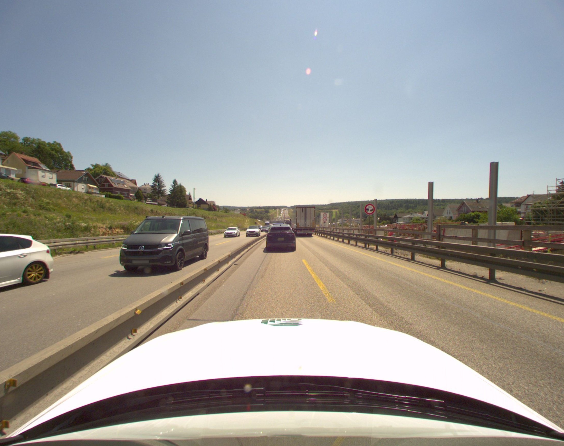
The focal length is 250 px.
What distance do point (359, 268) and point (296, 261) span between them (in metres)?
2.75

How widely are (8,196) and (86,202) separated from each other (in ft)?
53.0

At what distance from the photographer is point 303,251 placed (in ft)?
48.1

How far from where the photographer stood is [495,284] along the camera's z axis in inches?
248

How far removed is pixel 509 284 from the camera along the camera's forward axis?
6.27 metres

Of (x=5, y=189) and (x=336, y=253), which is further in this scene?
(x=5, y=189)

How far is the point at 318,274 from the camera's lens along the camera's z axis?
25.3 feet

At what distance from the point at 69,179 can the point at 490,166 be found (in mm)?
96840

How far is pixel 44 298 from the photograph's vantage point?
208 inches

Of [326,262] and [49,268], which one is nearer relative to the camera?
[49,268]

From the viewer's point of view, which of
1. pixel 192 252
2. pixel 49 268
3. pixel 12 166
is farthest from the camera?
pixel 12 166

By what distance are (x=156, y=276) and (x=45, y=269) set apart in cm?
295

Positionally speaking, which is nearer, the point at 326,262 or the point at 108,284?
the point at 108,284

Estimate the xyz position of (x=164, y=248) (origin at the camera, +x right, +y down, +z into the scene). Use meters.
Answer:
(-4.18, 0.91, 8.76)

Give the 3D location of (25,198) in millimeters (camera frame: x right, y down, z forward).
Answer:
(-35190, -3296, 33621)

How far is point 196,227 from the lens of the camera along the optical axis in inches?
424

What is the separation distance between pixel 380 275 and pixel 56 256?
32.1ft

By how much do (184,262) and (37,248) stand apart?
4.12m

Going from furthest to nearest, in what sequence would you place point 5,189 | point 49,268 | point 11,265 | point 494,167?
point 5,189
point 494,167
point 49,268
point 11,265

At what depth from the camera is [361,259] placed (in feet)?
36.6

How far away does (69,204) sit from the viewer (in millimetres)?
41892

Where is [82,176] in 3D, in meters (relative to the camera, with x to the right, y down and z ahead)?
(-63.98, -14.50, 78.76)

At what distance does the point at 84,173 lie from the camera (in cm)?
7866
